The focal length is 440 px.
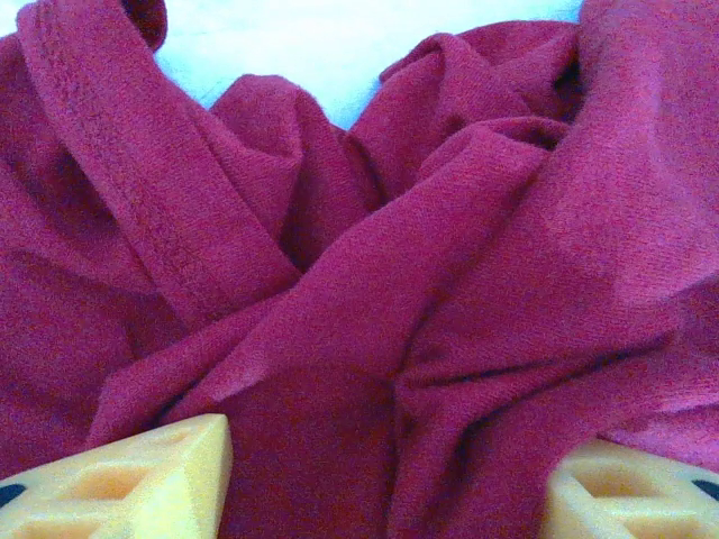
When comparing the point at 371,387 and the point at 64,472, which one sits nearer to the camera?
the point at 64,472

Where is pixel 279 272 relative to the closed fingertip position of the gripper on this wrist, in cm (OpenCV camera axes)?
(-1.7, -3.5, 0.5)

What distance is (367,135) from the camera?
0.114m

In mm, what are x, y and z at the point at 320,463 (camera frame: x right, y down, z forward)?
(-7, 40, 91)

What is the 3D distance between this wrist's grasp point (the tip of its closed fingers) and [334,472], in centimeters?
0.8

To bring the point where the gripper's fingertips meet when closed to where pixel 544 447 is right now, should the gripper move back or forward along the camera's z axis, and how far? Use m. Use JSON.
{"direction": "back", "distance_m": 0.025}

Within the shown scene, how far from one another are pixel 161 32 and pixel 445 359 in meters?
0.101

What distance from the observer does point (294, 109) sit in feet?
0.328

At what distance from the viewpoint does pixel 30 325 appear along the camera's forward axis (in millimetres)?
99

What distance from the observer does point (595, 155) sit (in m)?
0.080

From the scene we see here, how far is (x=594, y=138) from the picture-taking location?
81 mm

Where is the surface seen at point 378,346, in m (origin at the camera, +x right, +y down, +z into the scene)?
(0.005, 0.015, 0.089)

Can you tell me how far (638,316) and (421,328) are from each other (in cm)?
3.8

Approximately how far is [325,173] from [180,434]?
63 mm

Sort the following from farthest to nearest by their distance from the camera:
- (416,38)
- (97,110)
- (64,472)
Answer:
(416,38), (97,110), (64,472)

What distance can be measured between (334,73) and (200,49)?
0.040 meters

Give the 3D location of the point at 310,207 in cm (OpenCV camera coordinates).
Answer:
(-1.0, -1.5, 10.4)

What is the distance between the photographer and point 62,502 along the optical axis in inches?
2.36

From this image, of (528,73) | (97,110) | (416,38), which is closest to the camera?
(97,110)

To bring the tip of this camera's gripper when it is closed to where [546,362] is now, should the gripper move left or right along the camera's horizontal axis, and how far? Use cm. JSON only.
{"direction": "right", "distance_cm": 3.3}

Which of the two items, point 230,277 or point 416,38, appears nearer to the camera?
point 230,277

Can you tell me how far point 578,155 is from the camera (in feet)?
0.264

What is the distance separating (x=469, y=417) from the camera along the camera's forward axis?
7.7cm

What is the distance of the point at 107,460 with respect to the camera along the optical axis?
7.1 cm

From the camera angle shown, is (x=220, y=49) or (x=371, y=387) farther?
(x=220, y=49)

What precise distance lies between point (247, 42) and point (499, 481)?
13.1 cm

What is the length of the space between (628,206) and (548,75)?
0.171 feet
